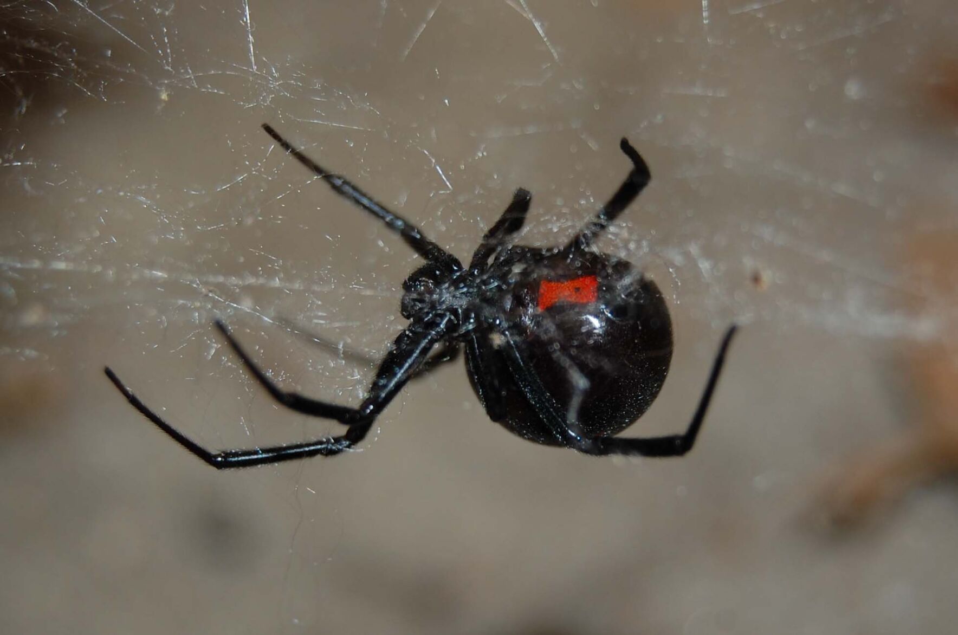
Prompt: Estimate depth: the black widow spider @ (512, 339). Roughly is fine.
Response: 5 centimeters

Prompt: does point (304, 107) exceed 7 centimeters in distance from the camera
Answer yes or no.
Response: no

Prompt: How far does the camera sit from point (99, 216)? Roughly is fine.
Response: 6 centimeters

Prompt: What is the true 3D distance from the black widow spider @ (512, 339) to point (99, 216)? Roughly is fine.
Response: 2 centimeters

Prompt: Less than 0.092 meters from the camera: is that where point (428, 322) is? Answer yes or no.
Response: yes

